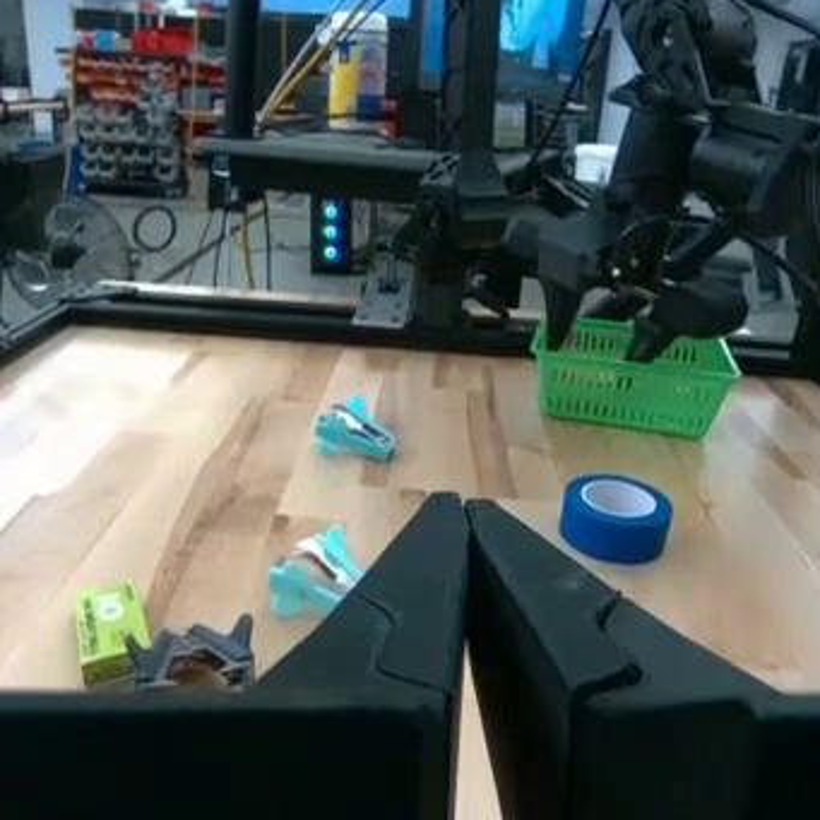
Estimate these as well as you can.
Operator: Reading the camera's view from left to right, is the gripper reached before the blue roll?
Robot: yes
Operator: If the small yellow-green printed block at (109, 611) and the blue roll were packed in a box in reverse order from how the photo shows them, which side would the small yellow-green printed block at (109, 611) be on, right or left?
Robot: right
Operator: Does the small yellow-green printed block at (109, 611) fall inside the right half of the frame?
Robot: no
